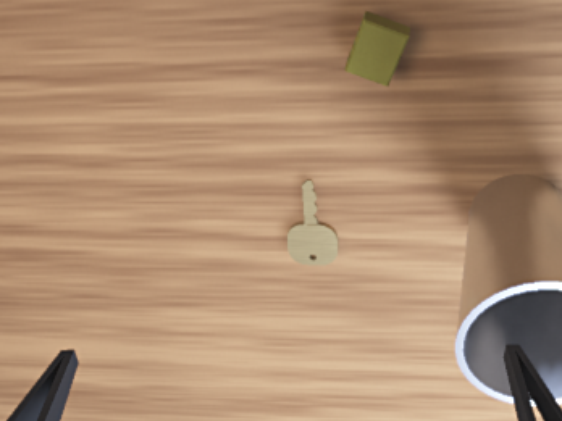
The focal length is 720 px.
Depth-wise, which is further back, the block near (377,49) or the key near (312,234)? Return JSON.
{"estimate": "key"}
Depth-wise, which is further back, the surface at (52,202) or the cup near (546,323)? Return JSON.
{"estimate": "surface at (52,202)"}
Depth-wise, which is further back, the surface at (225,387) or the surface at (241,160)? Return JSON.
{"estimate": "surface at (225,387)"}
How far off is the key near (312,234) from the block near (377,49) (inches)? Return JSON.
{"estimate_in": 4.4}
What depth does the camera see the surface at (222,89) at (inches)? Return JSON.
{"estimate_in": 13.6}
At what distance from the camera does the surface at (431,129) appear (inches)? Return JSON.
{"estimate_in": 13.3}
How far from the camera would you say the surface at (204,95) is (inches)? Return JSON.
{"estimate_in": 13.7}
